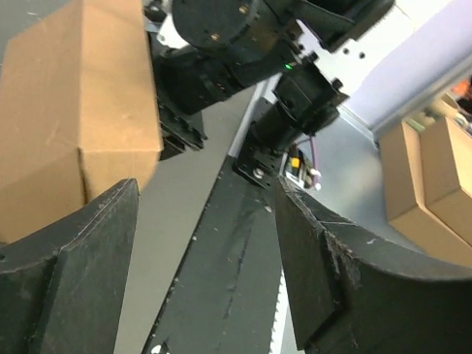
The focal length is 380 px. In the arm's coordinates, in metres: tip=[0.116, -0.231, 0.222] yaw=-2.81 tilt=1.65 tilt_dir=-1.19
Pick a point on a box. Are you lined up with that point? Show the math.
Box: pixel (75, 127)
Where the gripper would land, going straight down: (59, 339)
Gap right in the picture ≈ -0.049 m, ignoring height (the point only appears right of the landing spot because of the viewpoint)
Gap up in the picture ≈ 0.076 m
Picture right, in the arm's axes = (cos(yaw), sin(yaw)) = (cos(-2.81), sin(-2.81)) = (-0.946, -0.326)
Picture up, in the arm's axes = (-sin(yaw), cos(yaw)) = (0.326, -0.946)
Move = gap right × picture right + gap up × picture up = -0.049 × (-0.946, -0.326) + 0.076 × (0.326, -0.946) = (0.071, -0.056) m
New position = tip + move = (0.116, -0.231) + (0.071, -0.056) = (0.187, -0.287) m
Length of the move = √(0.071² + (-0.056)²) = 0.090 m
Lined up (within 0.02 m)? 0.090 ≥ 0.02, so no
